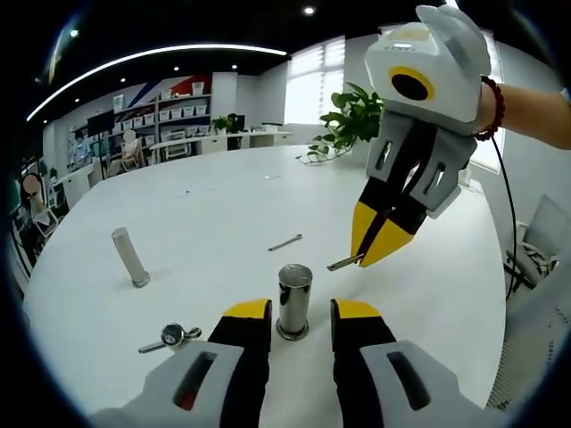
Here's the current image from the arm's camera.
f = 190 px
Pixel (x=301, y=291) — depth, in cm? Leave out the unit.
9.9
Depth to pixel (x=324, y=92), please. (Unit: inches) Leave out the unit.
113.4
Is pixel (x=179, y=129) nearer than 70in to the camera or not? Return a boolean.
False
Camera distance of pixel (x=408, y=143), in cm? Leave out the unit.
11.5
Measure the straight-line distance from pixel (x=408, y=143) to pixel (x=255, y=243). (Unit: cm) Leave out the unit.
20.0
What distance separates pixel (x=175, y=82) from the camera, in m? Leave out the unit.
3.203
